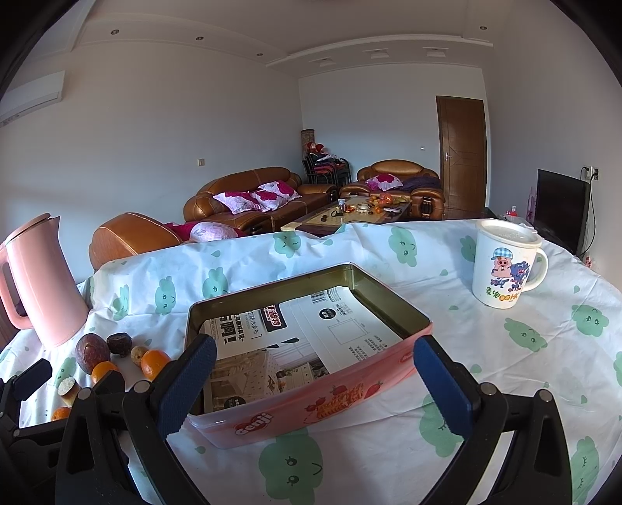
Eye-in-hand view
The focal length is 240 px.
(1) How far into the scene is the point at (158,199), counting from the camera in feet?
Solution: 6.9 ft
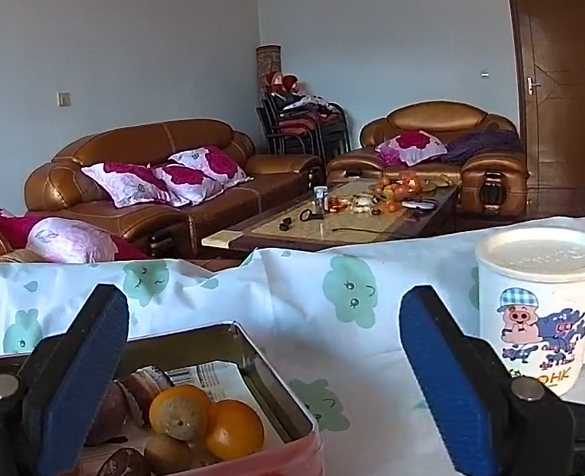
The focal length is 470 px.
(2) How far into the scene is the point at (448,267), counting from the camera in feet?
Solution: 1.3 ft
